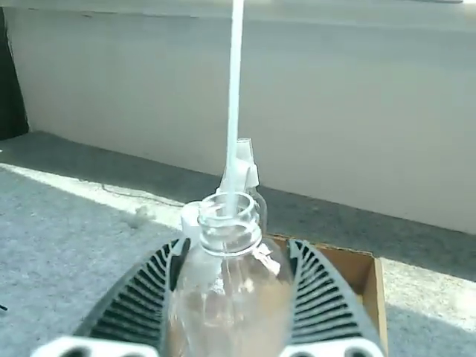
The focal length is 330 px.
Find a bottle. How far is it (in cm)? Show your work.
Position in the image: (233, 288)
Opposite edges: (179, 274), (291, 274)
Span in the image = 291 - 179 = 112 px
Real span: about 3.7 cm
Distance = focal length * real span / span in the image = 330 * 3.7 / 112 = 10.9 cm
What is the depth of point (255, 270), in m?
0.111
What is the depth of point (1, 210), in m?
0.430
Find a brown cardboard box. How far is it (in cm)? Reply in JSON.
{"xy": [361, 269], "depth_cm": 31.7}
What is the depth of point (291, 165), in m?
0.494
